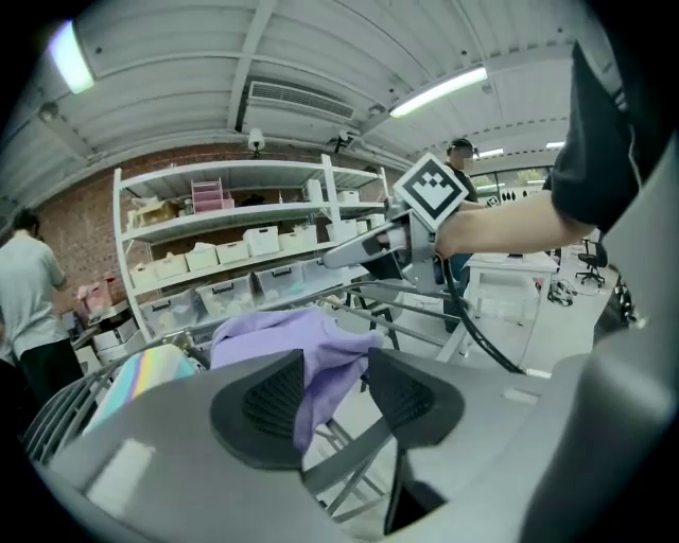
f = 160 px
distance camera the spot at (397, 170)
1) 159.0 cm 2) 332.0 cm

2

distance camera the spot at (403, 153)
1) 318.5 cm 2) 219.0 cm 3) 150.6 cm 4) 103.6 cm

1

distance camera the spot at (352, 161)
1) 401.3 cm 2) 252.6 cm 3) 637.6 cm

2

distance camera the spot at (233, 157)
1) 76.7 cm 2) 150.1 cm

2

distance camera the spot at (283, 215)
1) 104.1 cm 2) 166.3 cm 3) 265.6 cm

2

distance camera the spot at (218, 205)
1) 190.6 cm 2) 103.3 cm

2

